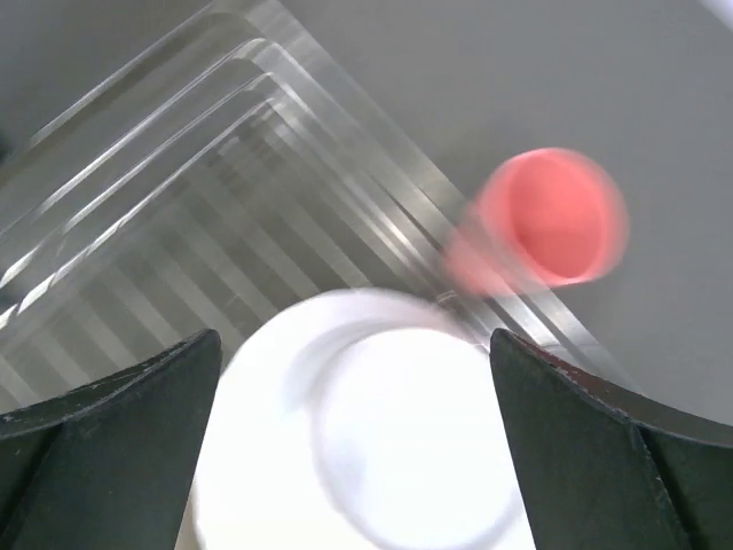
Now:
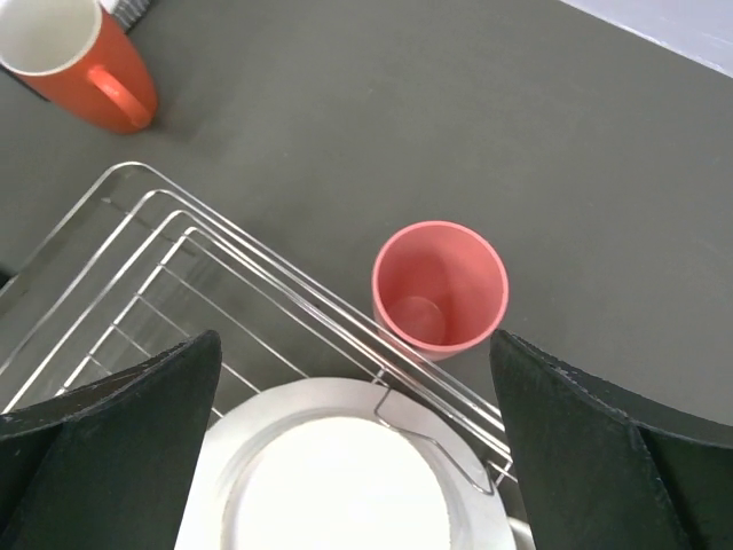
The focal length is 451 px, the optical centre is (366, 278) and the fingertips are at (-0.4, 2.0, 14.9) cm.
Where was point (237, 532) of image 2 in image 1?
[324, 440]
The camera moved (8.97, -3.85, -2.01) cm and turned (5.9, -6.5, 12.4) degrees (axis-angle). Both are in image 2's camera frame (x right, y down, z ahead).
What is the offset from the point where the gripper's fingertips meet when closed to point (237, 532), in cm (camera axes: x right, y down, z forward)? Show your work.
Match in image 1: (324, 440)
Lens distortion: small
With the camera's turn undone = (324, 440) rotated by (-5.9, 6.5, -12.4) degrees = (417, 494)
Disparity in x = 417 - 237 = 180 px
Pixels from centre = 417 - 366 = 51 px
Depth = (focal length * move right - pixels from centre * move ahead) / disparity = (451 * 8.97 - 51 * (-2.01)) / 180 = (4045.47 - (-102.51)) / 180 = 4147.98 / 180 = 23.0 cm
Right of the camera: about -6.7 cm
Down from the camera: about 13.1 cm
Offset = (right, down, depth) - fingertips = (-6.7, 13.1, 23.0) - (-0.4, 2.0, 14.9) = (-6.3, 11.1, 8.1) cm
Between the fingers? no
